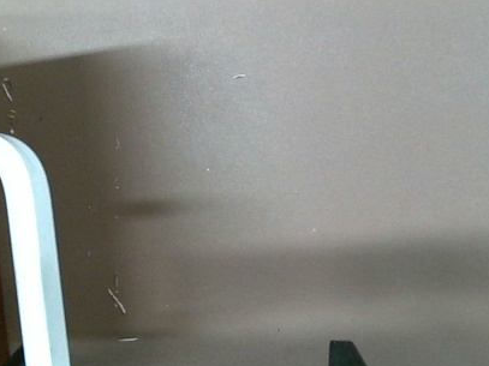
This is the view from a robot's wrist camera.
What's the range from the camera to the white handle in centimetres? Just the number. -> 12.9
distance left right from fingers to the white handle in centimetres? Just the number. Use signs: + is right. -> -4.6
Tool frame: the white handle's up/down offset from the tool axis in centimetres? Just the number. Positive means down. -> -6.7
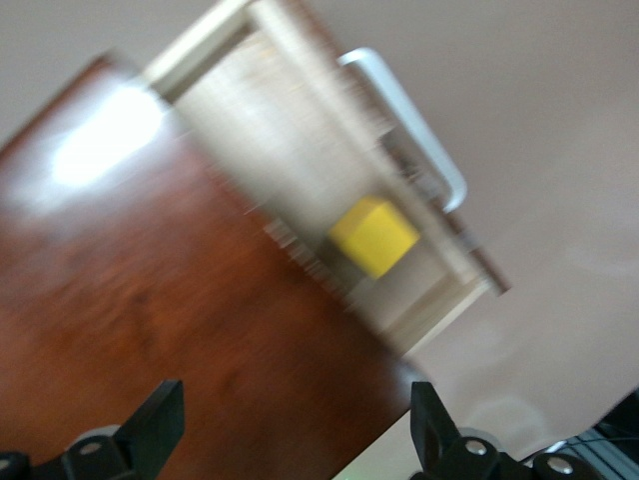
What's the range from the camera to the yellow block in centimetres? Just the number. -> 33.2
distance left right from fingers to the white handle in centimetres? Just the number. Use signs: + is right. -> +13.7
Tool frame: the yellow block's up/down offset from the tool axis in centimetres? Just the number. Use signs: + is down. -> -5.6
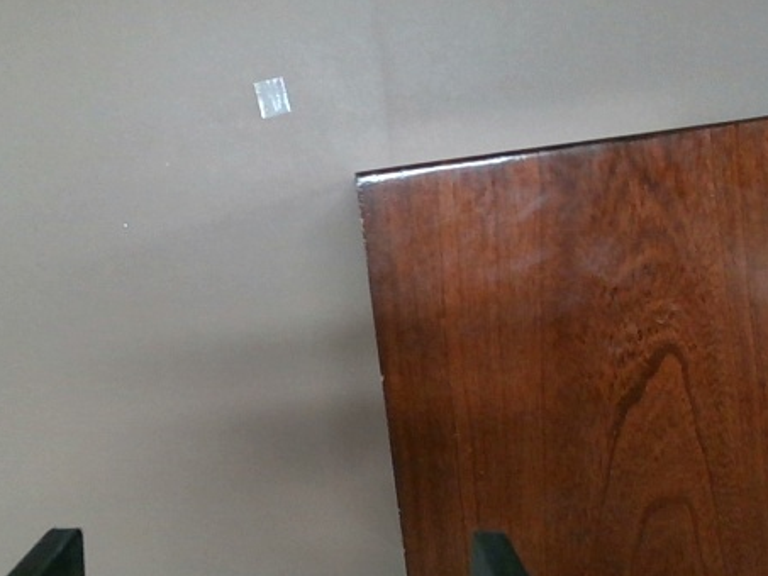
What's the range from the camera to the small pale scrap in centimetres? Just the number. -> 54.1
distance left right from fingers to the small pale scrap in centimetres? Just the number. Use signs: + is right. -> -3.0
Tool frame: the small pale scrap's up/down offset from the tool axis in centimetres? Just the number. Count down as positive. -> -19.6
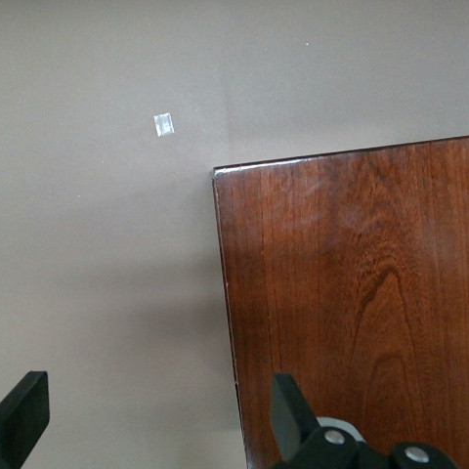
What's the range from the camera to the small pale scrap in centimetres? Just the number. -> 54.7
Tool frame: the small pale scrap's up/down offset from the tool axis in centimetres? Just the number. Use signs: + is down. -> -19.7
